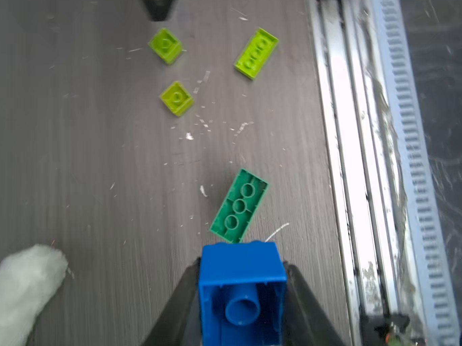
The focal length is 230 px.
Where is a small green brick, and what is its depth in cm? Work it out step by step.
Position in the image: (262, 44)
Edges: (243, 73), (269, 33)
Apparent size = √((269 − 243)² + (73 − 33)²) = 48 px
True size ≈ 6.8 cm
Depth = focal length × true size / apparent size = 230 × 6.8 / 48 = 32.6 cm
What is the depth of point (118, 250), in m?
0.32
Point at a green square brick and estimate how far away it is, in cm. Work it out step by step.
Position in the image: (166, 44)
Edges: (158, 54), (175, 36)
Apparent size = √((175 − 158)² + (54 − 36)²) = 25 px
True size ≈ 3.4 cm
Depth = focal length × true size / apparent size = 230 × 3.4 / 25 = 31.3 cm
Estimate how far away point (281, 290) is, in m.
0.08
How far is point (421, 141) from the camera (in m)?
0.30
